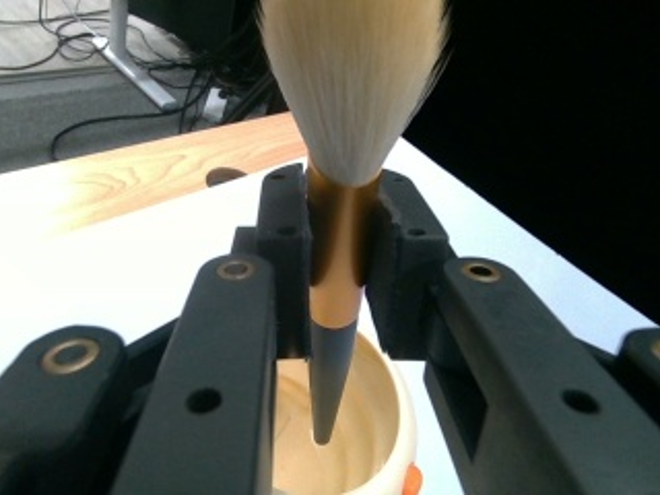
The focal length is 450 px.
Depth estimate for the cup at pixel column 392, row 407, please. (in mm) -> 183mm
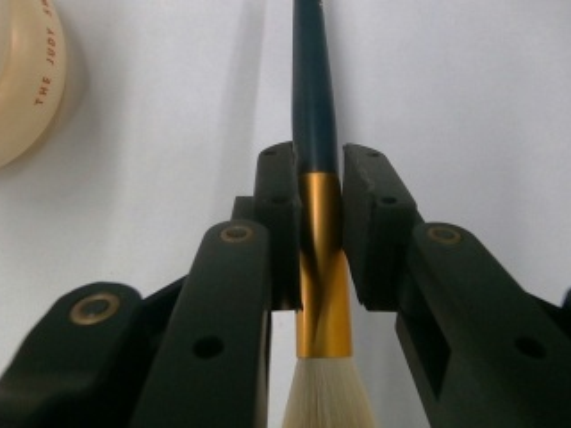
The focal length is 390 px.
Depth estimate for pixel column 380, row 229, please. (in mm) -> 82mm
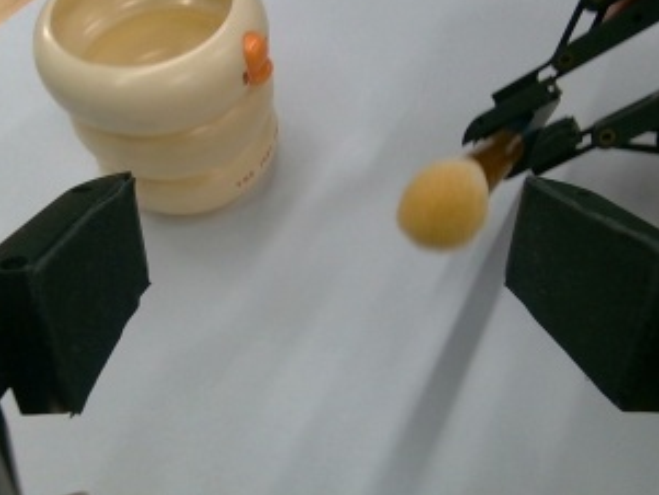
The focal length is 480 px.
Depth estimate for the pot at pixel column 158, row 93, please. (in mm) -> 182mm
